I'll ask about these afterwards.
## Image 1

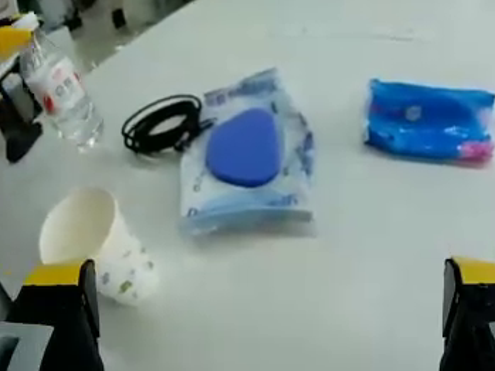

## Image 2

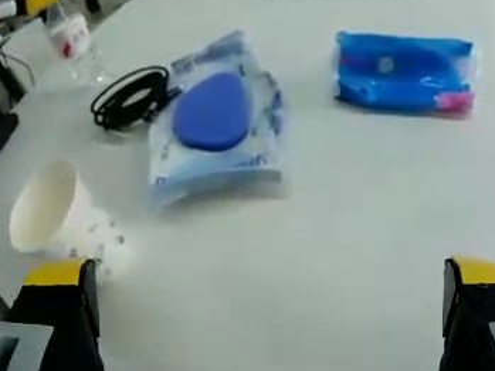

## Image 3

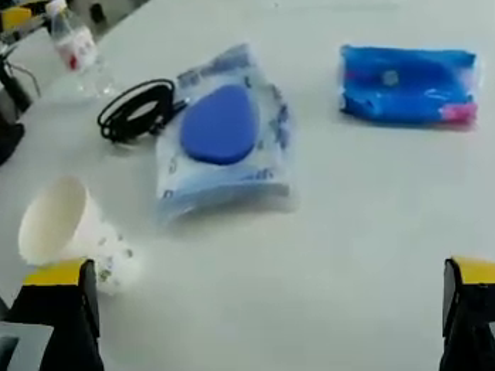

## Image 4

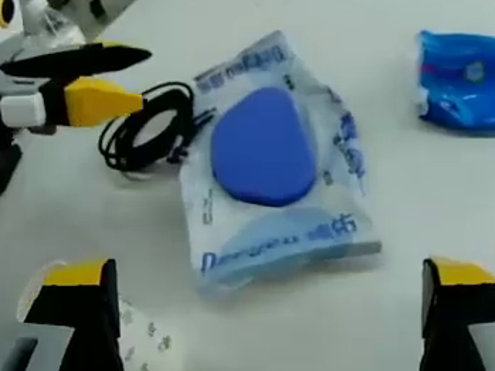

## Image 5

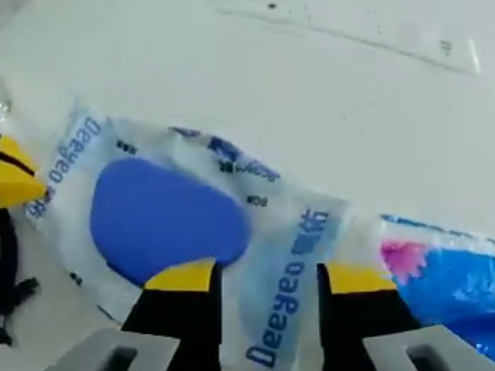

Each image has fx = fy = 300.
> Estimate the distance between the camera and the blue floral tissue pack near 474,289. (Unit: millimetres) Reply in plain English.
It's 115 mm away.
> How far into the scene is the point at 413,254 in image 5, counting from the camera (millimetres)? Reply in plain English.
Approximately 152 mm.
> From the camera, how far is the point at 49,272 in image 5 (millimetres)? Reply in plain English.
It's roughly 173 mm from the lens.
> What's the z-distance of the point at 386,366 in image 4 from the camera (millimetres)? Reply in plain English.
Close to 119 mm.
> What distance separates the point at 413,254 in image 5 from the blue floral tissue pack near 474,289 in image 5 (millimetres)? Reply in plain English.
Estimated: 44 mm.
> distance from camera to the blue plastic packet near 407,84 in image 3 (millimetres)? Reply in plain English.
234 mm or so.
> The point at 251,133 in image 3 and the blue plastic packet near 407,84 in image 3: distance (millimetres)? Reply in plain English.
approx 151 mm
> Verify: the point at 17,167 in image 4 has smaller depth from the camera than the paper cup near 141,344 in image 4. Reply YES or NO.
NO
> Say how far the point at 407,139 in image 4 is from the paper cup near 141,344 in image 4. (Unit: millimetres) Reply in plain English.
Roughly 200 mm in a straight line.
